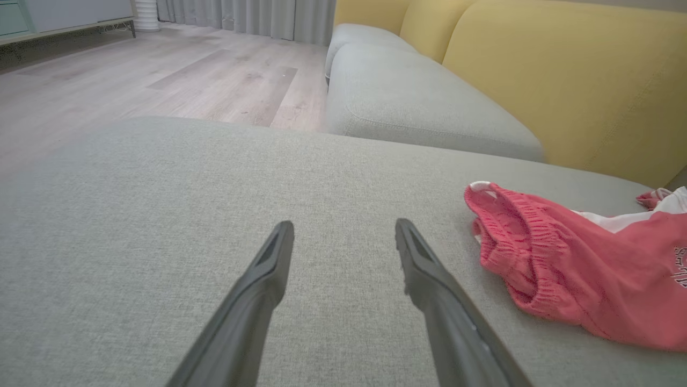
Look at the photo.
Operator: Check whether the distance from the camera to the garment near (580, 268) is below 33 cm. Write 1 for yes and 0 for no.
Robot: 1
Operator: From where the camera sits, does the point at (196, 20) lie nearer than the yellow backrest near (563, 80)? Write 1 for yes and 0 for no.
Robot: 0
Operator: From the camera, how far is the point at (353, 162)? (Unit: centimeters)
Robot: 34.4 cm
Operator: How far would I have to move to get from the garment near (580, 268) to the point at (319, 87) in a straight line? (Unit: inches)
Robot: 76.2 in
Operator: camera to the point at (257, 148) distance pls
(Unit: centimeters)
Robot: 34.5 cm
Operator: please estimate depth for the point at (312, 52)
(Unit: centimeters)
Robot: 284.6 cm
